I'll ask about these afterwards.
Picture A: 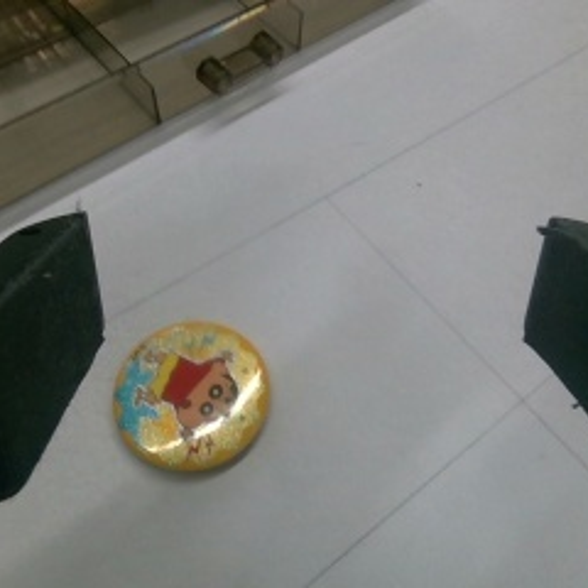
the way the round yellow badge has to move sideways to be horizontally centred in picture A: right.
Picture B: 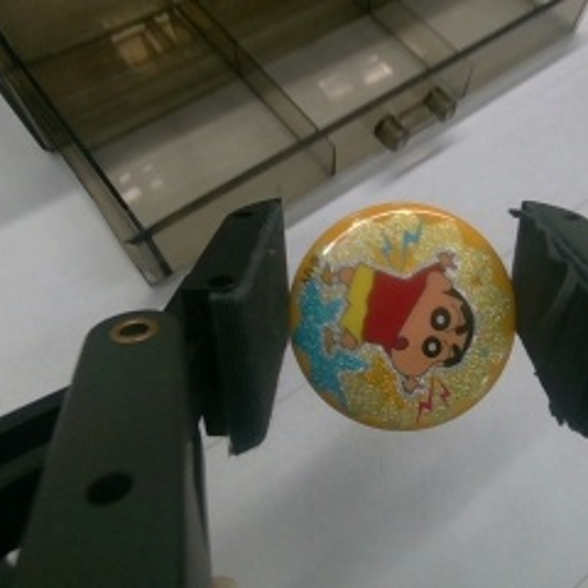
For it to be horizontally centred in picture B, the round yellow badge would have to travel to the left.
